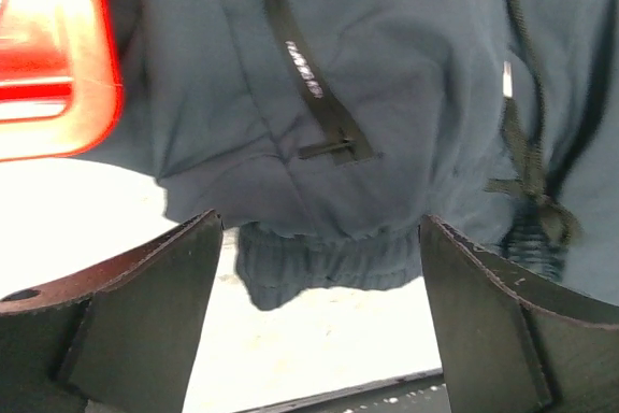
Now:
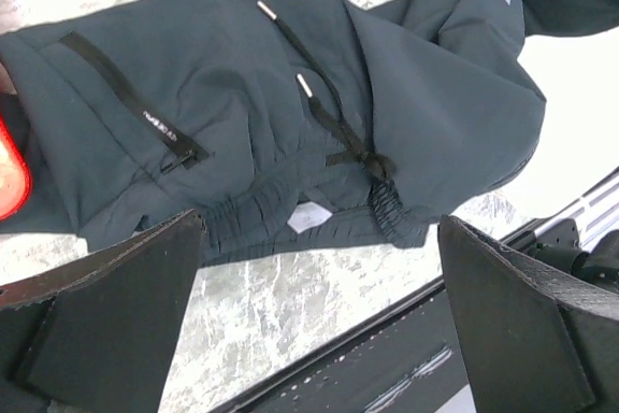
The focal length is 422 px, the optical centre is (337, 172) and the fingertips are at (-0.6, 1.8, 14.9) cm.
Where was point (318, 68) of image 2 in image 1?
[532, 61]
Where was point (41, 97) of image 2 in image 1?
out of view
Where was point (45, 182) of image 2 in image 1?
[138, 104]
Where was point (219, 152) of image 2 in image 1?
[389, 156]
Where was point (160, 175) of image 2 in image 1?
[294, 156]
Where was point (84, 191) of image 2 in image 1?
[181, 128]
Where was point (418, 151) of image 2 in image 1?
out of view
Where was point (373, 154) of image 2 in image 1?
[554, 203]
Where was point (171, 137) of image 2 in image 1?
[313, 89]
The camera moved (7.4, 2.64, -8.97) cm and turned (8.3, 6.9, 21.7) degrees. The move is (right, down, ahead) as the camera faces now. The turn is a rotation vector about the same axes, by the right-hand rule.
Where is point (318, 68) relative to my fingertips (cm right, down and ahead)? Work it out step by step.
Same point in image 1: (532, 61)
Lens distortion: small
Corrected for the turn = (532, 61) rotated by (-8.3, -6.9, -21.7) degrees = (430, 76)
Disparity in x = 430 - 318 = 112 px
Pixels from centre = 430 - 337 = 93 px
Depth = (focal length × move right - pixels from centre × move ahead) / disparity = (422 × 7.4 - 93 × (-8.97)) / 112 = (3122.8 - (-834.21)) / 112 = 3957.01 / 112 = 35.3 cm
Right of the camera = (x - centre x) × depth / focal length = (318 - 337) × 35.3 / 422 = -1.6 cm
Down from the camera = (y - centre y) × depth / focal length = (68 - 172) × 35.3 / 422 = -8.7 cm
Offset = (right, down, depth) - fingertips = (-1.6, -8.7, 35.3) - (-0.6, 1.8, 14.9) = (-1.0, -10.5, 20.4) cm
If I closed now, would that point be between the fingertips? no
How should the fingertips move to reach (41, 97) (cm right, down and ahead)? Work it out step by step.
Same point in image 1: out of view, so can't triangulate
Depth ≈ 25.4 cm
Right of the camera ≈ -18.1 cm
Down from the camera ≈ -4.6 cm
Offset = (right, down, depth) - fingertips = (-18.1, -4.6, 25.4) - (-0.6, 1.8, 14.9) = (-17.5, -6.4, 10.5) cm
If I closed now, would that point be between the fingertips? no
